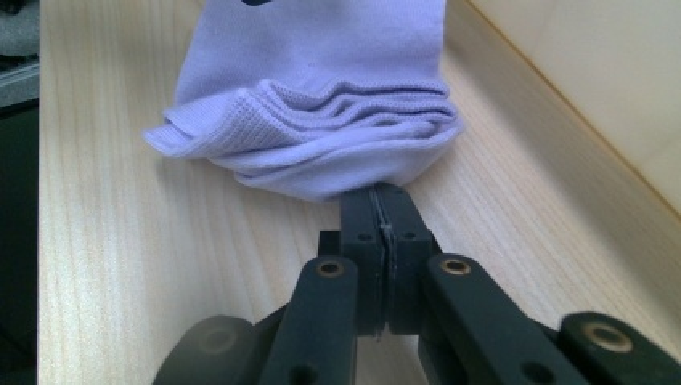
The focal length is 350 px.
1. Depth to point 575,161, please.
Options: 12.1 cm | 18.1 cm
12.1 cm
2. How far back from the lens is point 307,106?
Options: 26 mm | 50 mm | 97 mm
97 mm
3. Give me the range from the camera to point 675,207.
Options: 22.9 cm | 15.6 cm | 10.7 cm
10.7 cm
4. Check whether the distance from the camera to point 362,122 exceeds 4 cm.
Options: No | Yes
Yes
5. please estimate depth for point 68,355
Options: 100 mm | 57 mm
100 mm
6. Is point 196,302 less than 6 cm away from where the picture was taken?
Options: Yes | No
No
